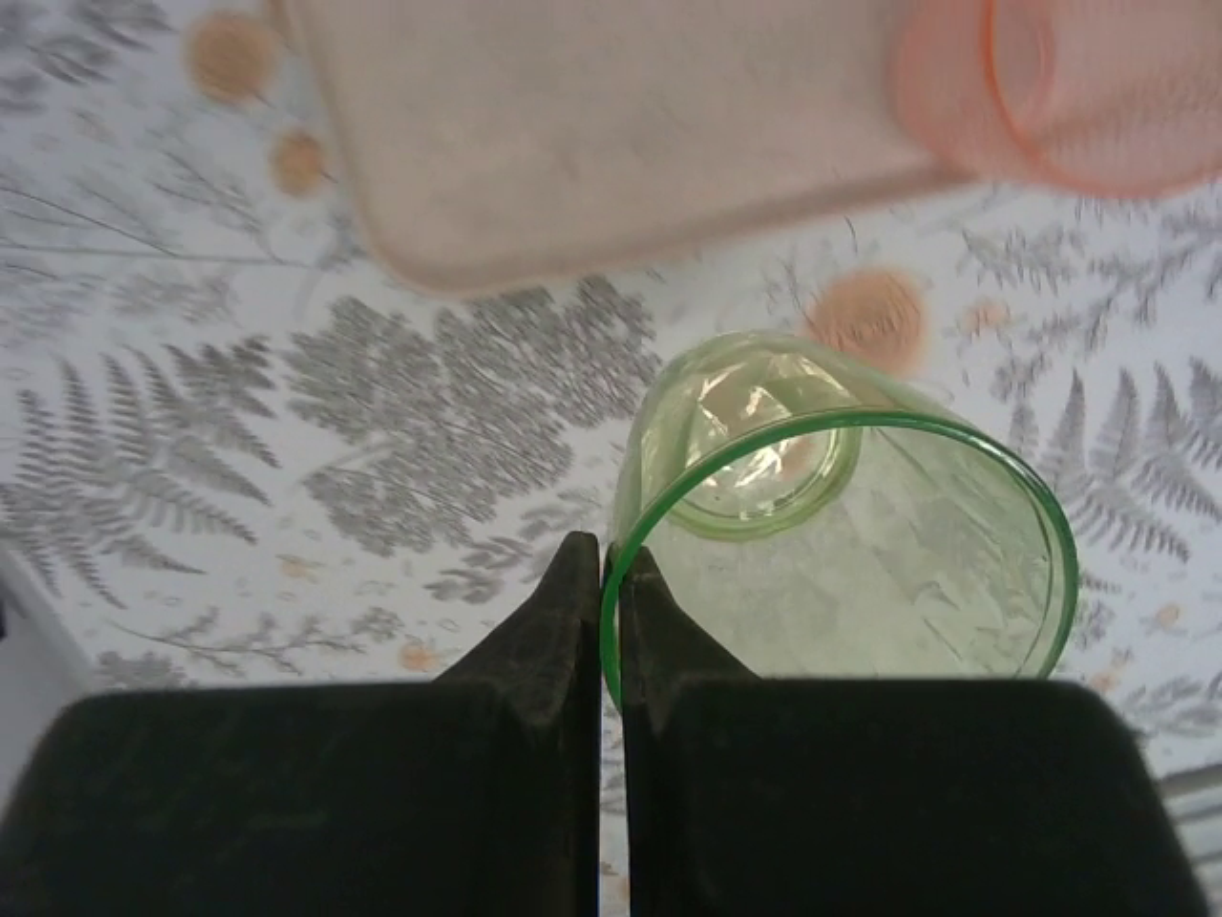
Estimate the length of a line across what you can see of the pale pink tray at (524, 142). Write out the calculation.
True span ≈ 20.2 cm
Opposite edges: (333, 147), (919, 147)
Span in pixels = 919 − 333 = 586 px
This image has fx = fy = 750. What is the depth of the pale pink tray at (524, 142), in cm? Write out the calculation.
Distance = focal length × true span / span in pixels = 750 × 20.2 / 586 = 25.9 cm
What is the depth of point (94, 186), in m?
0.27
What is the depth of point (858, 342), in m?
0.28
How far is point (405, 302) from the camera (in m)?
0.28
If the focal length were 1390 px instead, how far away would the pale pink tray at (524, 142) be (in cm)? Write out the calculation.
Distance = focal length × true span / span in pixels = 1390 × 20.2 / 586 = 47.9 cm
